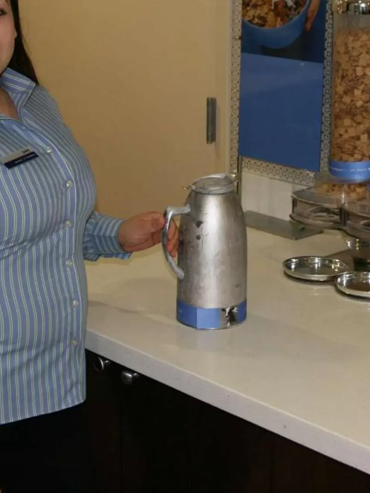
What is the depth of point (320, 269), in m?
2.102
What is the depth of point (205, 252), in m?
1.791
